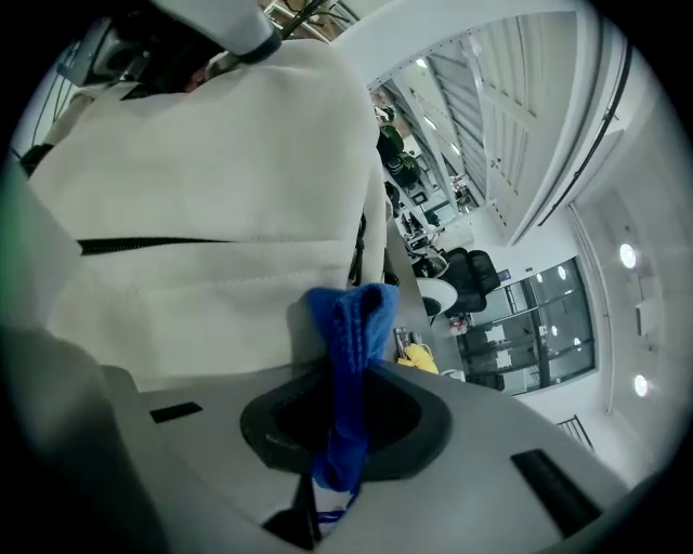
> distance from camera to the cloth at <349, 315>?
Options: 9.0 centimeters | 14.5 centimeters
9.0 centimeters
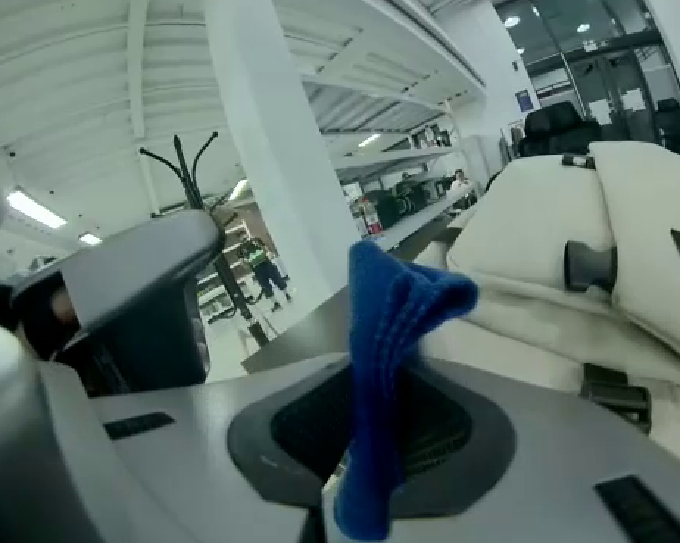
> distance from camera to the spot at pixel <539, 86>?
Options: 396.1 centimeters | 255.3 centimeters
255.3 centimeters
